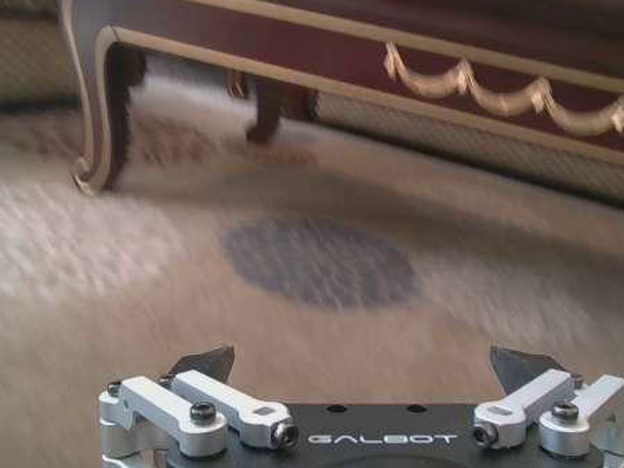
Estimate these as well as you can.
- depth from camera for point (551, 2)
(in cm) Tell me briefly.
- It's roughly 68 cm from the lens.
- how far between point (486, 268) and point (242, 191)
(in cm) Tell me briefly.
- Just about 57 cm.
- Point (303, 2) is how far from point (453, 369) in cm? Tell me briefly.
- They're about 58 cm apart.
